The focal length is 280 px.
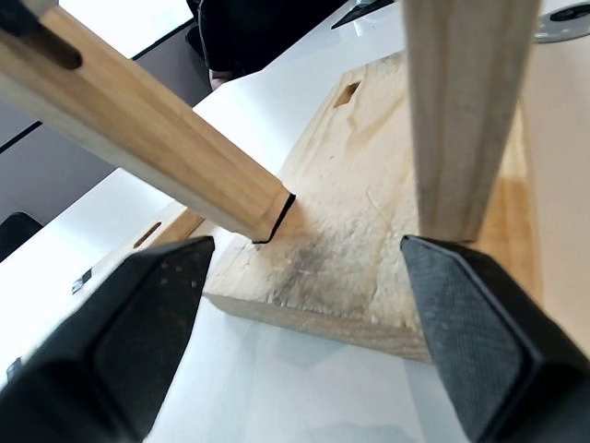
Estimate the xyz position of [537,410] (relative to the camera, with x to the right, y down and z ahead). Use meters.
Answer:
(0.041, 0.030, 0.048)

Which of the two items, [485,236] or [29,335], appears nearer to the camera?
[485,236]

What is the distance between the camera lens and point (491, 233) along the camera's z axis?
0.305 ft

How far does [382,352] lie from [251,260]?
0.075m

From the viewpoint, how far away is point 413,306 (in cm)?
8.7

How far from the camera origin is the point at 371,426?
0.086 m

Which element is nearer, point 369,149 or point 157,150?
point 157,150

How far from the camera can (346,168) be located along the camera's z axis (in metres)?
0.152

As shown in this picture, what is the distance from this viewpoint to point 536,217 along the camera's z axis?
3.94 inches

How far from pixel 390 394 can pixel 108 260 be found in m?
0.235

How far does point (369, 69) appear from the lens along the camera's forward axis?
228mm

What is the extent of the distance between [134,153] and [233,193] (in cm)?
4.3

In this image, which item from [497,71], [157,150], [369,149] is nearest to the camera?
[497,71]

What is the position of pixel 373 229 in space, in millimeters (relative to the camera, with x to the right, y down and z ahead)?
(30, -2, 112)

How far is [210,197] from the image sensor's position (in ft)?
0.409

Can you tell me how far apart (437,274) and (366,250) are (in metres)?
0.036

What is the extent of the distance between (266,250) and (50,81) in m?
0.100

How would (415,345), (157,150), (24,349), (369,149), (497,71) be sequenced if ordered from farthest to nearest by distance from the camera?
(24,349), (369,149), (157,150), (415,345), (497,71)

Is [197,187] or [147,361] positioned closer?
[147,361]

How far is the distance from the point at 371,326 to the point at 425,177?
5.0cm

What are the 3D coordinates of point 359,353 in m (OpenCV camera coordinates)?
(0.022, 0.043, 0.103)

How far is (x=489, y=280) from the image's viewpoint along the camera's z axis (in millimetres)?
61

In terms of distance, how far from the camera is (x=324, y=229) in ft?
0.424
